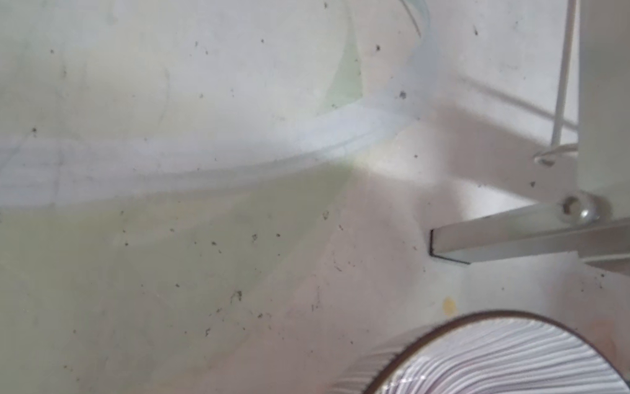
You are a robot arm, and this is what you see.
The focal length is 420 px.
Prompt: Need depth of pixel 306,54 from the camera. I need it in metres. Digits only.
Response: 0.159

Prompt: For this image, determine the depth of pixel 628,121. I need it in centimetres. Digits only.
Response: 13.4

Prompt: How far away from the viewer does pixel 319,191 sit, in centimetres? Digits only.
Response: 15.1

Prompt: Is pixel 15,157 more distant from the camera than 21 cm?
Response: Nope

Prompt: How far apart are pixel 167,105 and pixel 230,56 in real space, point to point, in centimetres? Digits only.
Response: 2.8

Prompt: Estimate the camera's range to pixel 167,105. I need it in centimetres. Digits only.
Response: 13.2

